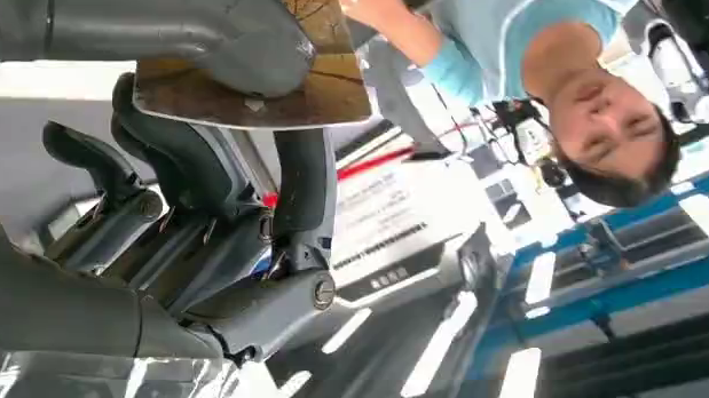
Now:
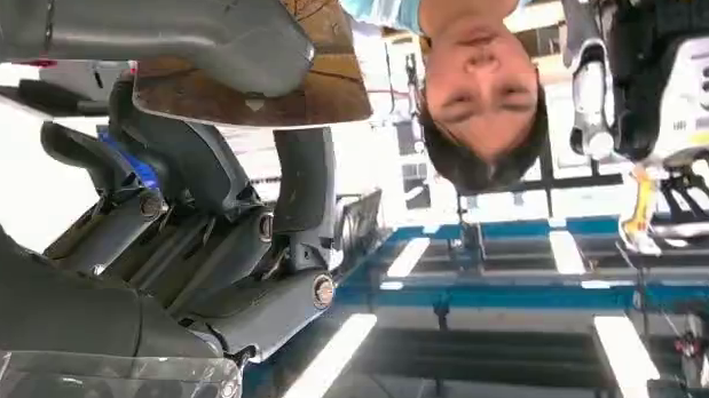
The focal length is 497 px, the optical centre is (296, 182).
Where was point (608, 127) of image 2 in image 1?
[707, 89]
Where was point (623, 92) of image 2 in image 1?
[706, 53]
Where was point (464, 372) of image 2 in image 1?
[660, 377]
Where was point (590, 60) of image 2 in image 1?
[659, 39]
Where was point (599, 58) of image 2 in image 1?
[667, 35]
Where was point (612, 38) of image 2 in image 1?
[670, 13]
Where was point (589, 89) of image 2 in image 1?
[670, 64]
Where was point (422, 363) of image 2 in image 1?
[608, 382]
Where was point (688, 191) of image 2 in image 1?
out of view
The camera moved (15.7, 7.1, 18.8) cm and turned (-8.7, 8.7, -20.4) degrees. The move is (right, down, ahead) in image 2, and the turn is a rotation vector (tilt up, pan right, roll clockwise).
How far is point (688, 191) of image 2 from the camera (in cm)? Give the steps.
Same point in image 1: out of view, so can't triangulate
Depth by eye ≈ 165.0 cm
